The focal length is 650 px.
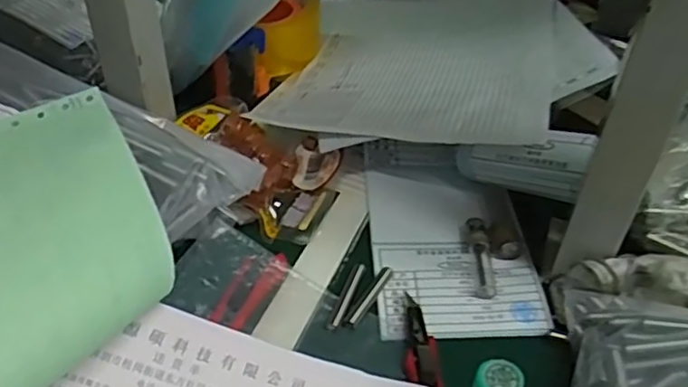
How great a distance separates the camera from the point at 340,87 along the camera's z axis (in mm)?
524

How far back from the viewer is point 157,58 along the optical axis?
418 millimetres

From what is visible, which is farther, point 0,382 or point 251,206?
point 251,206

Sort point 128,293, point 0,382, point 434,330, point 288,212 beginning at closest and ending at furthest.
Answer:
1. point 0,382
2. point 128,293
3. point 434,330
4. point 288,212

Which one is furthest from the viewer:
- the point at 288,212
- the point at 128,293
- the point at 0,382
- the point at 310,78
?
the point at 310,78

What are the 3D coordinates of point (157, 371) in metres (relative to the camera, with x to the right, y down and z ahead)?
(-0.086, 0.082, 0.299)

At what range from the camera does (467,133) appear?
0.43 m

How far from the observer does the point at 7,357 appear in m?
0.24

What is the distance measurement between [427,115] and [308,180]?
9.5cm

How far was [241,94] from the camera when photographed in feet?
1.75

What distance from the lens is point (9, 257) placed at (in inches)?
10.40

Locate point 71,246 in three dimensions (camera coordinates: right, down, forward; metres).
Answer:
(-0.115, 0.022, 0.275)

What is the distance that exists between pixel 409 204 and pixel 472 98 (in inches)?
3.53

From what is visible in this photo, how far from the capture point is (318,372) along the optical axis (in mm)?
321

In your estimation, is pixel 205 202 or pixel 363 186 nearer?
pixel 205 202

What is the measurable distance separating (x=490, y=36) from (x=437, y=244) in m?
0.20

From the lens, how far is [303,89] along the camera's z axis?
53.0 cm

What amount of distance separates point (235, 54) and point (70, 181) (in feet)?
0.76

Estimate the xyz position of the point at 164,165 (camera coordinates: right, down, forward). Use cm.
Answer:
(-9.8, -1.6, 35.5)

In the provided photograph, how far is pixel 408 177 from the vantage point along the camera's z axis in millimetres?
468

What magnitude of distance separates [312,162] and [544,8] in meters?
0.23

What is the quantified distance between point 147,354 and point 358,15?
0.44 meters

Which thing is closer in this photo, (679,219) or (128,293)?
(128,293)
